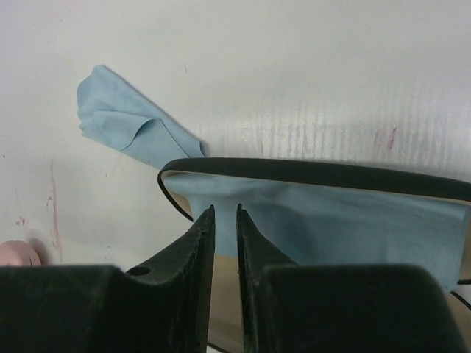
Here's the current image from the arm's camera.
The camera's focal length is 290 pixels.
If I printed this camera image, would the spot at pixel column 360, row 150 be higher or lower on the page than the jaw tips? higher
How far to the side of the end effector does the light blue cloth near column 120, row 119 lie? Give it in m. left: 0.086 m
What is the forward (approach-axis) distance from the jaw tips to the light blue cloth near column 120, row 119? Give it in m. ~0.102 m
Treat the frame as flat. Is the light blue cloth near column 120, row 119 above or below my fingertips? above
